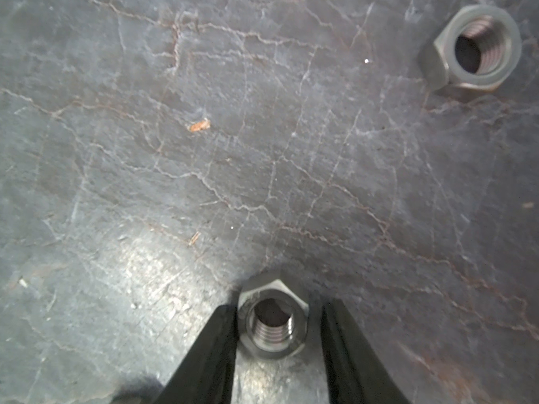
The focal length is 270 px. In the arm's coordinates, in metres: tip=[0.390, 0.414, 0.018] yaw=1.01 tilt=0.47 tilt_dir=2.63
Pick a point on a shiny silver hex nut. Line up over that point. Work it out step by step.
Shiny silver hex nut: pixel (471, 56)
Going straight down, the gripper lands at: (282, 327)
Offset right in the image ≈ 0.065 m
Offset up in the image ≈ 0.090 m
Image right, in the arm's axes = (cos(yaw), sin(yaw)) = (cos(1.01), sin(1.01)) = (0.532, 0.847)
Image up, in the arm's axes = (-sin(yaw), cos(yaw)) = (-0.847, 0.532)
Move = offset right × image right + offset up × image up = 0.065 × (0.532, 0.847) + 0.090 × (-0.847, 0.532) = (-0.042, 0.103) m
Goal = tip + move = (0.390, 0.414) + (-0.042, 0.103) = (0.348, 0.517) m
Distance to move = √((-0.042)² + 0.103²) = 0.111 m
Lined up before moving (within 0.02 m)? 0.111 ≥ 0.02, so no
